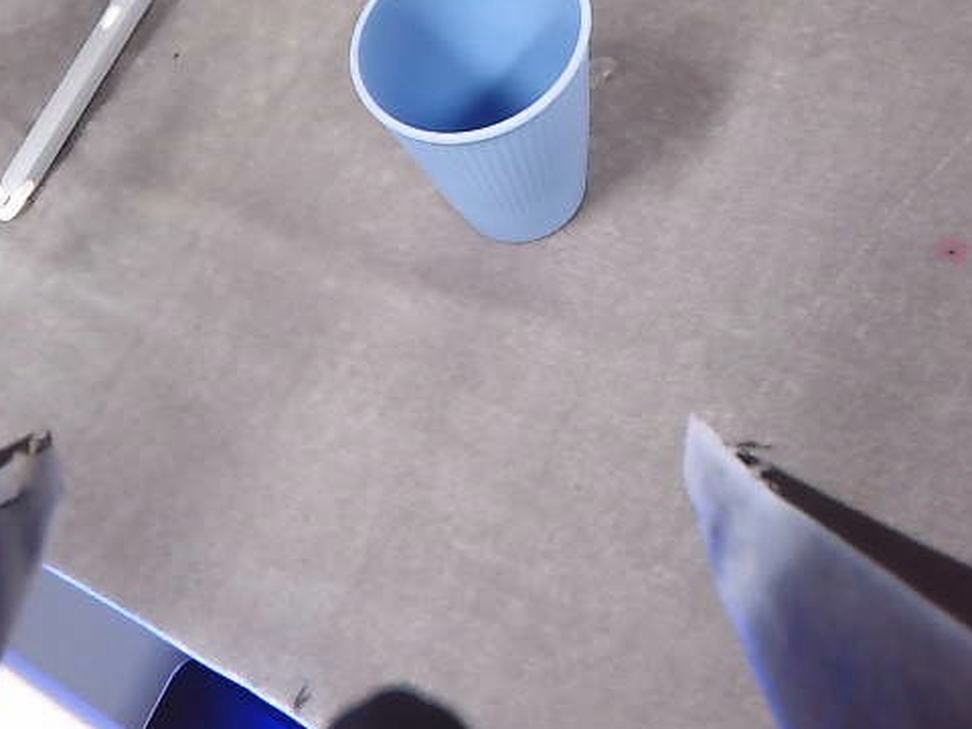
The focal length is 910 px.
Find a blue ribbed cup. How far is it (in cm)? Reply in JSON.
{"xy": [468, 59], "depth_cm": 35.9}
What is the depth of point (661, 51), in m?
0.404
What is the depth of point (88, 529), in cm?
39.8
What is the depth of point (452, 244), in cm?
39.9
